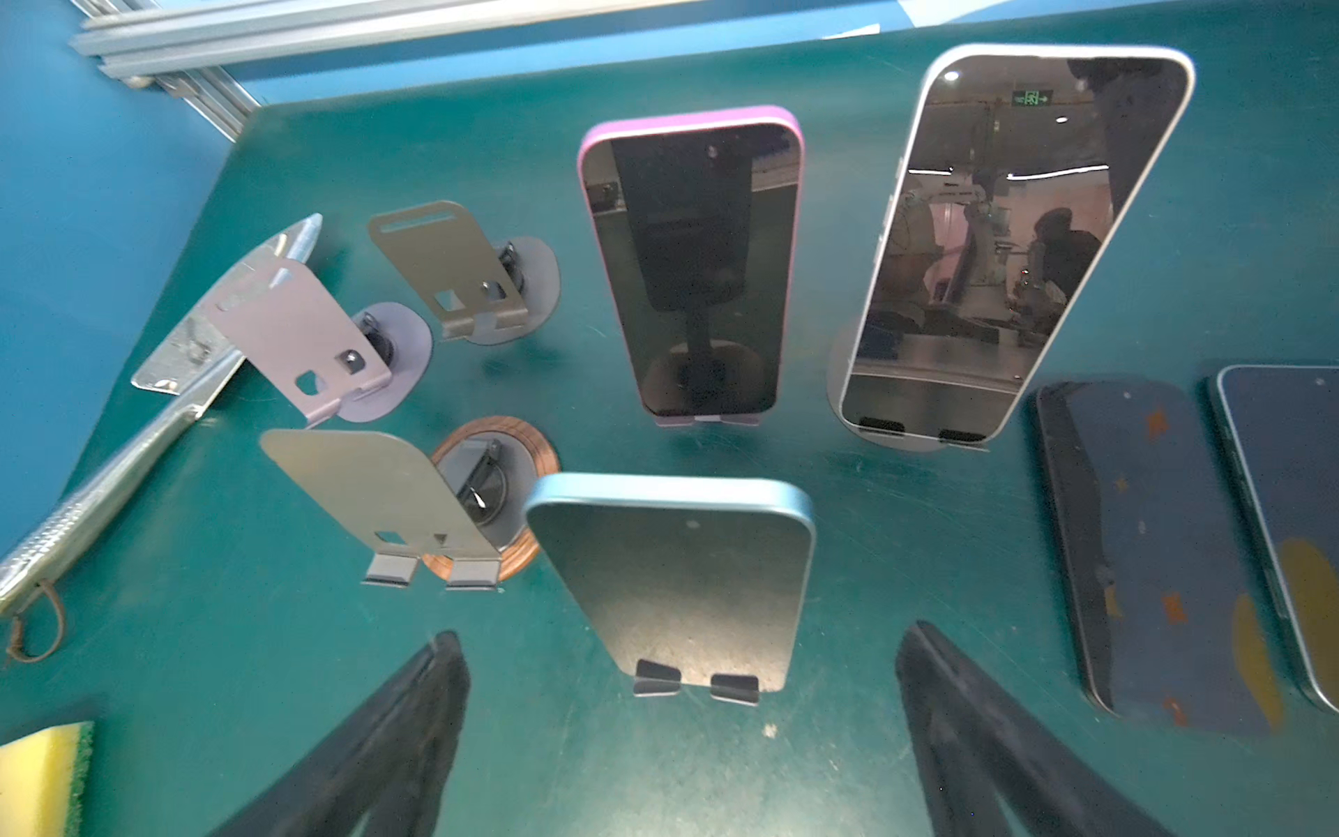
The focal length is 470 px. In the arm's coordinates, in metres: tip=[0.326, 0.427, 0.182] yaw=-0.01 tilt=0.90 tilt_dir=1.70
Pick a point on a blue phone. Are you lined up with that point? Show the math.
Blue phone: at (674, 580)
Going straight down, the gripper lands at: (704, 634)
Gap right in the picture ≈ -0.005 m
Gap up in the picture ≈ 0.014 m
Picture right, in the arm's axes = (cos(yaw), sin(yaw)) = (cos(-0.01), sin(-0.01)) = (1.000, -0.010)
Picture up, in the arm's axes = (-sin(yaw), cos(yaw)) = (0.010, 1.000)
Move = gap right × picture right + gap up × picture up = -0.005 × (1.000, -0.010) + 0.014 × (0.010, 1.000) = (-0.005, 0.014) m
New position = tip + move = (0.326, 0.427) + (-0.005, 0.014) = (0.321, 0.441) m
Length of the move = √((-0.005)² + 0.014²) = 0.015 m
Lined up (within 0.02 m)? 0.015 < 0.02, so yes
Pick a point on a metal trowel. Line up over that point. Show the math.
Metal trowel: at (183, 364)
Going straight down, the gripper lands at: (704, 634)
Gap right in the picture ≈ -0.374 m
Gap up in the picture ≈ 0.154 m
Picture right, in the arm's axes = (cos(yaw), sin(yaw)) = (cos(-0.01), sin(-0.01)) = (1.000, -0.010)
Picture up, in the arm's axes = (-sin(yaw), cos(yaw)) = (0.010, 1.000)
Move = gap right × picture right + gap up × picture up = -0.374 × (1.000, -0.010) + 0.154 × (0.010, 1.000) = (-0.372, 0.158) m
New position = tip + move = (0.326, 0.427) + (-0.372, 0.158) = (-0.046, 0.585) m
Length of the move = √((-0.372)² + 0.158²) = 0.404 m
Lined up already (within 0.02 m)? 0.404 ≥ 0.02, so no
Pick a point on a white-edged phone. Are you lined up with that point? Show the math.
White-edged phone: at (1016, 238)
Going straight down, the gripper lands at: (704, 634)
Gap right in the picture ≈ 0.116 m
Gap up in the picture ≈ 0.117 m
Picture right, in the arm's axes = (cos(yaw), sin(yaw)) = (cos(-0.01), sin(-0.01)) = (1.000, -0.010)
Picture up, in the arm's axes = (-sin(yaw), cos(yaw)) = (0.010, 1.000)
Move = gap right × picture right + gap up × picture up = 0.116 × (1.000, -0.010) + 0.117 × (0.010, 1.000) = (0.117, 0.116) m
New position = tip + move = (0.326, 0.427) + (0.117, 0.116) = (0.443, 0.543) m
Length of the move = √(0.117² + 0.116²) = 0.165 m
Lined up (within 0.02 m)? 0.165 ≥ 0.02, so no
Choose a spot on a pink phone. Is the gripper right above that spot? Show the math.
Pink phone: at (692, 266)
Going straight down, the gripper lands at: (704, 634)
Gap right in the picture ≈ 0.002 m
Gap up in the picture ≈ 0.117 m
Picture right, in the arm's axes = (cos(yaw), sin(yaw)) = (cos(-0.01), sin(-0.01)) = (1.000, -0.010)
Picture up, in the arm's axes = (-sin(yaw), cos(yaw)) = (0.010, 1.000)
Move = gap right × picture right + gap up × picture up = 0.002 × (1.000, -0.010) + 0.117 × (0.010, 1.000) = (0.003, 0.117) m
New position = tip + move = (0.326, 0.427) + (0.003, 0.117) = (0.329, 0.544) m
Length of the move = √(0.003² + 0.117²) = 0.117 m
Lined up (within 0.02 m)? 0.117 ≥ 0.02, so no
